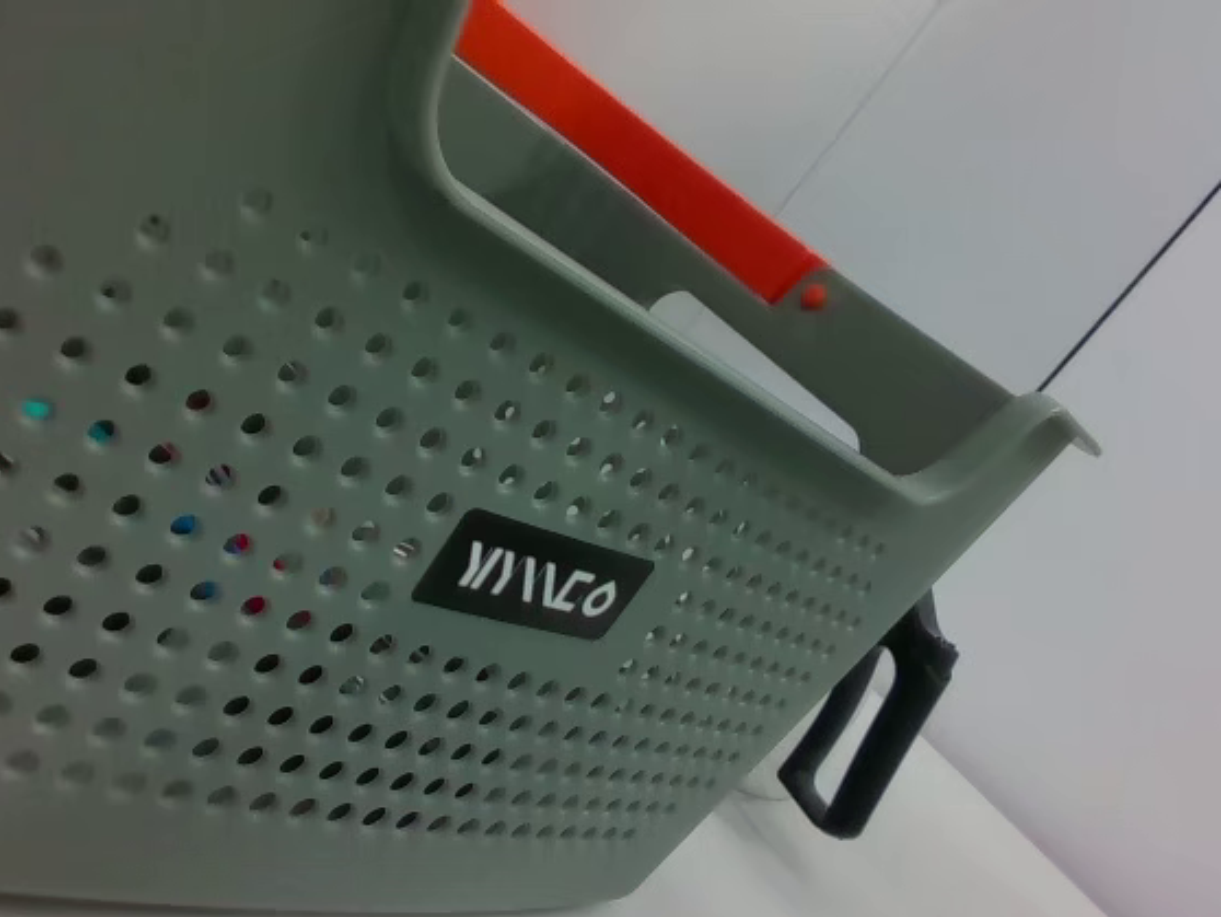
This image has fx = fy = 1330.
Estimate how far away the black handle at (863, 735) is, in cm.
53.9
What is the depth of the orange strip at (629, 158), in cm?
47.3
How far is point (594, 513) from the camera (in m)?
0.254
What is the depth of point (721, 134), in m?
0.577
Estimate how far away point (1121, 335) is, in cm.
89.9
